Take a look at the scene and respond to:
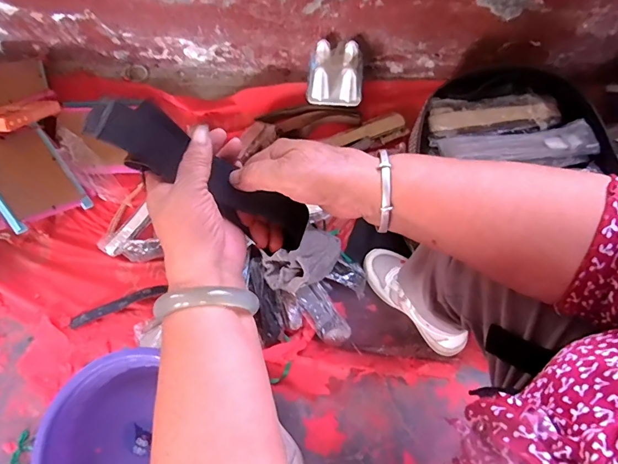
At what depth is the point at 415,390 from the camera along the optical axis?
762 mm

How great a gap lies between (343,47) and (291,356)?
0.66 metres

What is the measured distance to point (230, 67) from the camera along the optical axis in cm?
102.0

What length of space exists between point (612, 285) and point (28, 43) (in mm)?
1265

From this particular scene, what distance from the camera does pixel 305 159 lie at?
297mm

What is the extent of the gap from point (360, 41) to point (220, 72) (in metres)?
0.36

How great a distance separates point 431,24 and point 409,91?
154mm

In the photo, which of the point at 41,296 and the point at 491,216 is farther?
the point at 41,296

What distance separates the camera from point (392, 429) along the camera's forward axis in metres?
0.75

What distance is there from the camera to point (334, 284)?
2.667 feet

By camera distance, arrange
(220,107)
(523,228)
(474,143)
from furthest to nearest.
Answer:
(220,107), (474,143), (523,228)

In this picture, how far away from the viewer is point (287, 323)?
0.78 metres

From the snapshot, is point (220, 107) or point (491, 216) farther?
point (220, 107)

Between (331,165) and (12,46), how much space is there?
44.30 inches

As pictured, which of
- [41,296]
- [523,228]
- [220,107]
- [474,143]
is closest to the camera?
[523,228]

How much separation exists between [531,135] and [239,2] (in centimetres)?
63.8

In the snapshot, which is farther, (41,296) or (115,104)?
(41,296)

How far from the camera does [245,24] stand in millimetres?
893

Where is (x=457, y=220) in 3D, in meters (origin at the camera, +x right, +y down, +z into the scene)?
(0.108, -0.009, 0.296)

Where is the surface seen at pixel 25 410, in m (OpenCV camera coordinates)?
(-0.531, 0.334, 0.757)

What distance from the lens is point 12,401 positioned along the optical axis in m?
0.76

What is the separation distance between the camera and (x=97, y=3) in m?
0.88

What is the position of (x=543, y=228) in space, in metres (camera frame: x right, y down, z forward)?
(0.166, -0.002, 0.286)
